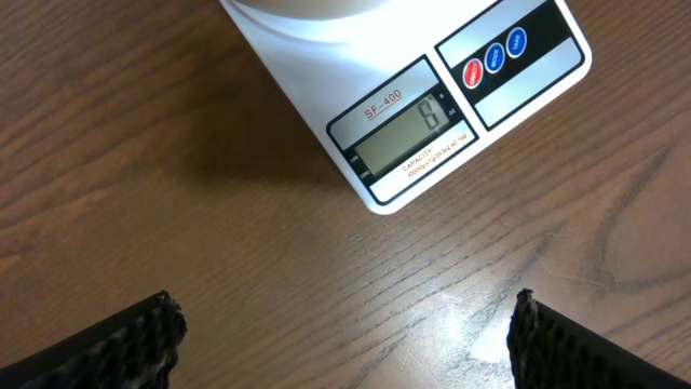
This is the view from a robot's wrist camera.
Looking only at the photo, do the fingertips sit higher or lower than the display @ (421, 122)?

lower

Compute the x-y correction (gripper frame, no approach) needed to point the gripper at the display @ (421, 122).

1.6 in right, 0.9 in up

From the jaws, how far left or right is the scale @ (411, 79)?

1.4 in right

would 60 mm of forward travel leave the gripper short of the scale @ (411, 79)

yes

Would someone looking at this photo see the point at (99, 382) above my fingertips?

no

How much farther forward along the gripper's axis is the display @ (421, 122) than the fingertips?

about 4.7 in

